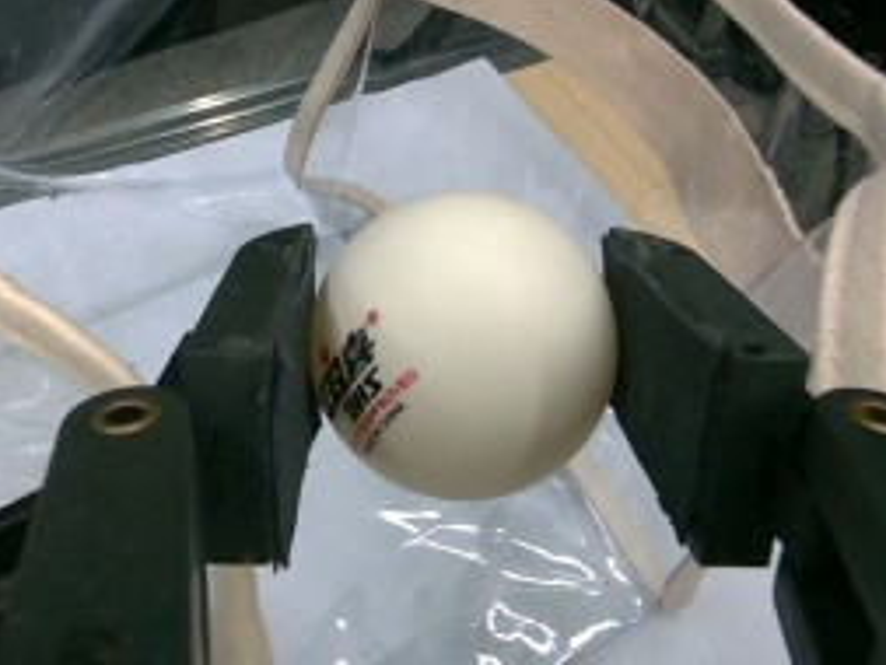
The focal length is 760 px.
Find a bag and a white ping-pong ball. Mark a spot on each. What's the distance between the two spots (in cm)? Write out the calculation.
Bag: at (57, 54), depth ≈ 21.3 cm
White ping-pong ball: at (464, 320), depth ≈ 7.9 cm
Difference across the image ≈ 11.9 cm
Depth difference = 21.3 − 7.9 = 13.4 cm
Distance = √(difference across the image² + depth difference²) = √(11.9² + 13.4²) = 17.9 cm
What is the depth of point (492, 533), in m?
0.28
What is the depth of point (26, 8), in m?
0.20
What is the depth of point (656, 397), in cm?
8.0
